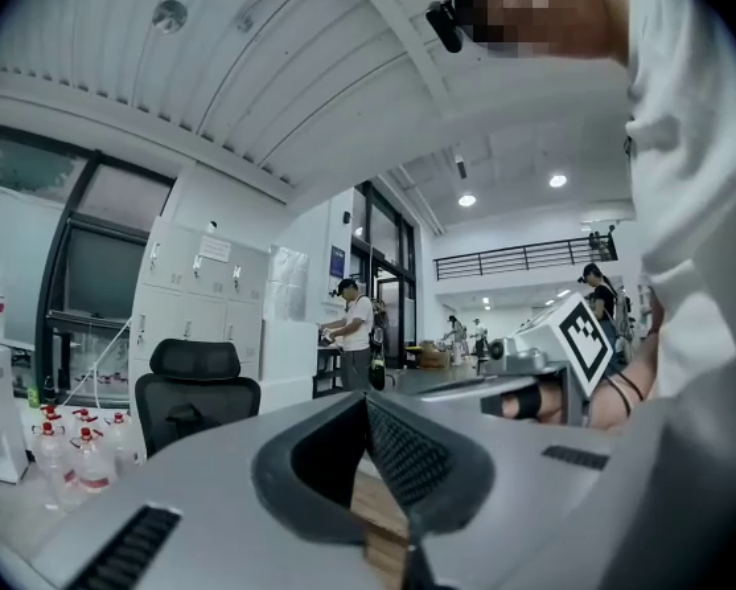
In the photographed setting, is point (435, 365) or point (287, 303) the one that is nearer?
point (287, 303)

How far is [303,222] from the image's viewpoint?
2430 mm

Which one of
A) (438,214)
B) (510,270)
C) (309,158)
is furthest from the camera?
(438,214)

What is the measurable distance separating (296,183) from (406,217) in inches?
179.69

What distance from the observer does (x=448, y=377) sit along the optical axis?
155.64 inches

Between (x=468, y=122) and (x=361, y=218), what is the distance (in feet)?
10.83

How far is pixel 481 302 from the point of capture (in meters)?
6.77

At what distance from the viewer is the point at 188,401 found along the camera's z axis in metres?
0.57

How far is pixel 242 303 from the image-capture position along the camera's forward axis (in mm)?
1329

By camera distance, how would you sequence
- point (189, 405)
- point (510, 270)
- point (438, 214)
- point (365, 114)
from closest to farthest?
point (189, 405)
point (365, 114)
point (510, 270)
point (438, 214)

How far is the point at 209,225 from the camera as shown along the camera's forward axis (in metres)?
1.16

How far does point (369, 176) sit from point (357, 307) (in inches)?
51.14

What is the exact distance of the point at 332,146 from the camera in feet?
5.34

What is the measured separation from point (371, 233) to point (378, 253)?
53.6 cm

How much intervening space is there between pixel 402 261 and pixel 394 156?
13.446ft

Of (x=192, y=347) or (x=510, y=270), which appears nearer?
(x=192, y=347)

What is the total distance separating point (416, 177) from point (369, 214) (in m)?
2.01

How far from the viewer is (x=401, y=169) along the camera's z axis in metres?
4.41

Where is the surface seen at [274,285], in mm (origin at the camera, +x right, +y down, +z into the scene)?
(-805, -86, 1609)

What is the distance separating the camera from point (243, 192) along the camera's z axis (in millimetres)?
1775

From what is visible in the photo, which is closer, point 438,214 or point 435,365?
point 435,365

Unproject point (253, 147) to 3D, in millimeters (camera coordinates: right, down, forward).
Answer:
(-1124, -1473, 1537)

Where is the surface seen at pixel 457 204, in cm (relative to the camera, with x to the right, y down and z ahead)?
(294.7, -295.0, 592.8)
